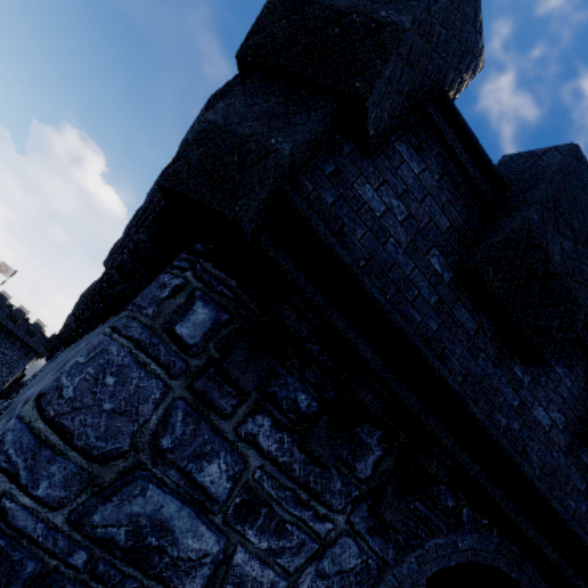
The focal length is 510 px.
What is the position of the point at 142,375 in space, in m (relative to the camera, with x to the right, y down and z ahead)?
(-1.13, 0.63, 3.93)

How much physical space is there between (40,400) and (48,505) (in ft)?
2.56

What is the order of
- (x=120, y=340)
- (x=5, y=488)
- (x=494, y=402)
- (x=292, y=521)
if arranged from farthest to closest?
(x=494, y=402)
(x=292, y=521)
(x=120, y=340)
(x=5, y=488)

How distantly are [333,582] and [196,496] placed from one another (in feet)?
5.15

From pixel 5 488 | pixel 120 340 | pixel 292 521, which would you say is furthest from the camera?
pixel 292 521

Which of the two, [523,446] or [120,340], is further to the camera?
[523,446]

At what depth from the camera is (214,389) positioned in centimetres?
415

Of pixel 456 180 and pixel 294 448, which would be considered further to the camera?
pixel 456 180

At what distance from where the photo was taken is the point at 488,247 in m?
4.60

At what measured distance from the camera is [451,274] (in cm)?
479

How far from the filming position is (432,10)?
170 inches

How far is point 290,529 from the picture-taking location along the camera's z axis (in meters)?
4.25

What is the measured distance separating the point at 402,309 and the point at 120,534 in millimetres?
2883

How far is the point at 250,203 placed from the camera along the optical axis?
3.89 meters

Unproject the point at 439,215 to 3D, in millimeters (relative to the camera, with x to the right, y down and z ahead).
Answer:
(1372, -715, 4808)

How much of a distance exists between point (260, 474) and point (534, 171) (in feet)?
13.2

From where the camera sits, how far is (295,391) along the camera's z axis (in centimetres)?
446

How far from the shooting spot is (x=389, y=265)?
4.48 m

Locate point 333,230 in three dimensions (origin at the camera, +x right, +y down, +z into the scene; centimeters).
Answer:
(34, -50, 427)

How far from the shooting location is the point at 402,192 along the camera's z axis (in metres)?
4.64

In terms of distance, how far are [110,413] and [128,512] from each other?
75 centimetres

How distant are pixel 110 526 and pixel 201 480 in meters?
0.71

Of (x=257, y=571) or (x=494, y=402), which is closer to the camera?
(x=257, y=571)
